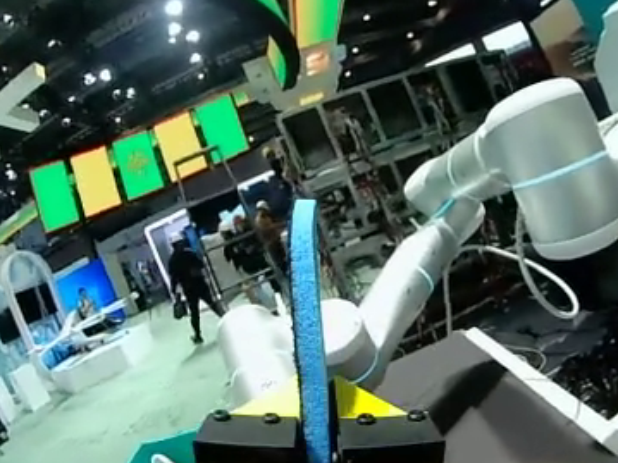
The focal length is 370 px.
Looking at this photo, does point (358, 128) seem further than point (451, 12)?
No

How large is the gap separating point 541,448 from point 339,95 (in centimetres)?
224.0

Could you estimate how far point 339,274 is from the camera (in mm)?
2501

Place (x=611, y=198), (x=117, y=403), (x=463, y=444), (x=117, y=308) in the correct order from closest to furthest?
(x=611, y=198) < (x=463, y=444) < (x=117, y=403) < (x=117, y=308)

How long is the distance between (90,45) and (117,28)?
540 mm

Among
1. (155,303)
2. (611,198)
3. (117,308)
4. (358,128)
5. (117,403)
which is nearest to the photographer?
(611,198)

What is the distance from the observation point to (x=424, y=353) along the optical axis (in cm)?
97.1

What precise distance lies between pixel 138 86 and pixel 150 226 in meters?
2.778

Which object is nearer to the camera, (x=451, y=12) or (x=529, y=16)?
(x=529, y=16)

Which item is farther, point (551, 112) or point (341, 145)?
point (341, 145)

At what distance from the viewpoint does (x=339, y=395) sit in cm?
9.8

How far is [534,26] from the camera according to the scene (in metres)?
5.265

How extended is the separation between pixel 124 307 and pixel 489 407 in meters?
7.205

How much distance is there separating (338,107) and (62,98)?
228.60 inches

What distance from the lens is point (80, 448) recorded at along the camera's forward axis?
2.752 m

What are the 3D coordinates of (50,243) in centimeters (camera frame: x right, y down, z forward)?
(-554.8, 19.1, 638.5)

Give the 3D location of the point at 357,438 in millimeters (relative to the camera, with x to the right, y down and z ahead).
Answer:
(11, 49, 77)

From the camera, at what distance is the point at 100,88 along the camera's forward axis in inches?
219.73

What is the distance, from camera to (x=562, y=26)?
15.646 feet

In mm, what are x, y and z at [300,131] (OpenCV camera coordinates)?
(-61, -649, 2315)

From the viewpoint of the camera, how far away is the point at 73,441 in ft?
9.653

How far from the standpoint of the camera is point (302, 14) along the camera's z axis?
5.265 m

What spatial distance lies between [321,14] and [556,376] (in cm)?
605.6
